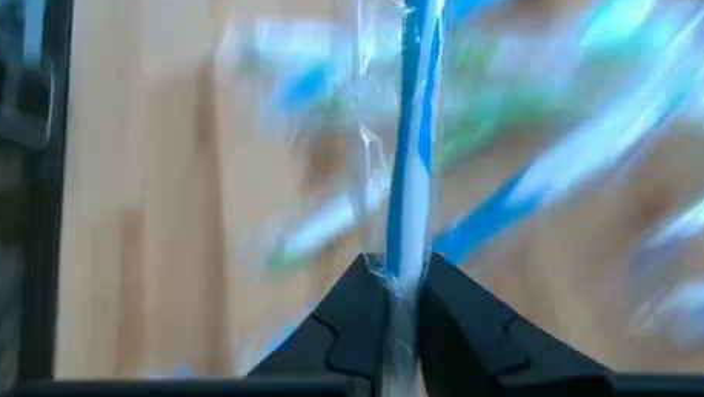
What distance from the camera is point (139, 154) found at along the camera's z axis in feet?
0.81

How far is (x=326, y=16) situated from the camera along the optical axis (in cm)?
23.6

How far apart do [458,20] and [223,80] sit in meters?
0.12

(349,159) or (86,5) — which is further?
(86,5)

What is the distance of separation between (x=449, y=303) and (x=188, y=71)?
0.716 feet

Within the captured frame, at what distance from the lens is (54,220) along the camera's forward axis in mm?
253

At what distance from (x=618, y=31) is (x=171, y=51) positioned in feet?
0.70

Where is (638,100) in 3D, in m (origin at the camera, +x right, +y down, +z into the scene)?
(0.104, -0.036, 0.178)

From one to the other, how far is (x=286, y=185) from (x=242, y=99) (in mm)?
53

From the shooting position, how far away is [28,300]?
0.796 feet

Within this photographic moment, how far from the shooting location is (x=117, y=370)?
0.22 meters

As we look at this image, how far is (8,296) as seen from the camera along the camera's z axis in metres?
0.25

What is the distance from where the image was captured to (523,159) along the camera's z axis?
0.19 m

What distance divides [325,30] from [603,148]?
0.436ft

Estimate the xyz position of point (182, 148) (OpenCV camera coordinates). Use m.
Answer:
(-0.082, -0.024, 0.241)

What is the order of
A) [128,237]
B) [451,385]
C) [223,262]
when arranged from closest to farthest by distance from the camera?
[451,385] < [223,262] < [128,237]

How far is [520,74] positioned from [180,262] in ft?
0.54

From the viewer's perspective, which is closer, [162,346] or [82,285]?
[162,346]

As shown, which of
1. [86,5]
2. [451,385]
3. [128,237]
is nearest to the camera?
[451,385]

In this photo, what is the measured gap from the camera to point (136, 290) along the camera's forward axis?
225 millimetres

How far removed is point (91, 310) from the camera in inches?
9.04

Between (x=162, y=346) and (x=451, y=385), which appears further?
(x=162, y=346)

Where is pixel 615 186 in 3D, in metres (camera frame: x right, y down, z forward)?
(0.093, -0.004, 0.173)
